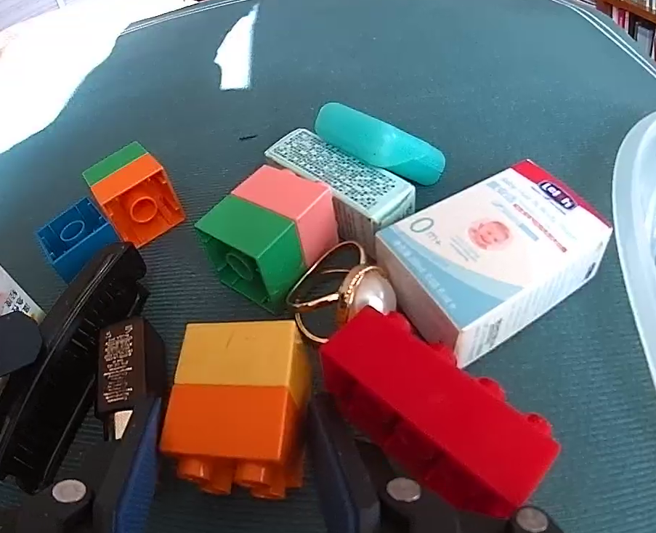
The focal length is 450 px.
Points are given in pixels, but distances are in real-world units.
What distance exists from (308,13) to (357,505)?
16.39 inches

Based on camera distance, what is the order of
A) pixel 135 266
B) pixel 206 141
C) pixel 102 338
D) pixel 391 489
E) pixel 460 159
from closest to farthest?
pixel 391 489 < pixel 102 338 < pixel 135 266 < pixel 460 159 < pixel 206 141

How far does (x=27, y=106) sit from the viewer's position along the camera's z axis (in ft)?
1.21

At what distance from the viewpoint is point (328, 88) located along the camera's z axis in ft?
0.85

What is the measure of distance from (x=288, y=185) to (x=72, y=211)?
106 mm

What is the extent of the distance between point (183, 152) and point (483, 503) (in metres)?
0.22

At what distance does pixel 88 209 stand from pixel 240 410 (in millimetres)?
134

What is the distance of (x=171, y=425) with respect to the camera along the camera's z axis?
100 millimetres

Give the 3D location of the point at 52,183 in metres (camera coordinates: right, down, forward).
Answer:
(-0.170, -0.056, 0.240)

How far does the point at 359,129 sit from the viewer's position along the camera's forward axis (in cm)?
16.1

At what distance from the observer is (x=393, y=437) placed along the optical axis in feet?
0.34

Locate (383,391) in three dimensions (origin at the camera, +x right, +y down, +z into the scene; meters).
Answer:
(0.013, 0.028, 0.100)

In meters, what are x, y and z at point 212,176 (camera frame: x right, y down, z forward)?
(-0.056, -0.045, 0.213)

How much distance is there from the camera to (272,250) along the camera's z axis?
0.449 feet

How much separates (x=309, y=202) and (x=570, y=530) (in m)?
0.13

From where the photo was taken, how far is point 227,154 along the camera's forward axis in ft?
0.74

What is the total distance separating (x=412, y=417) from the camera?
95mm

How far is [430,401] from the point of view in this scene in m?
0.10

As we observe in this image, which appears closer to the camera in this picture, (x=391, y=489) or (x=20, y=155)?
(x=391, y=489)

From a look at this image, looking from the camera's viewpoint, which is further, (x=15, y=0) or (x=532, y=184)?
(x=15, y=0)

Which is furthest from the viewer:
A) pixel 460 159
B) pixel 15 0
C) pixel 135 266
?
pixel 15 0

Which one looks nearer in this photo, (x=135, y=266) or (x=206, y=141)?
(x=135, y=266)
